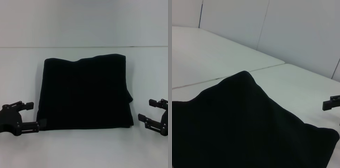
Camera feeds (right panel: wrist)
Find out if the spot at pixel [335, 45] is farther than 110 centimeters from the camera No
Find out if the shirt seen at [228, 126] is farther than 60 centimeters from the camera No
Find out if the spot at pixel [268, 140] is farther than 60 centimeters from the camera No
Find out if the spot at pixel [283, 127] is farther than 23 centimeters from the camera Yes
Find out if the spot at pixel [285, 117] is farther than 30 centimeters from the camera Yes
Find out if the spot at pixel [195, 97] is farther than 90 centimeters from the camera No
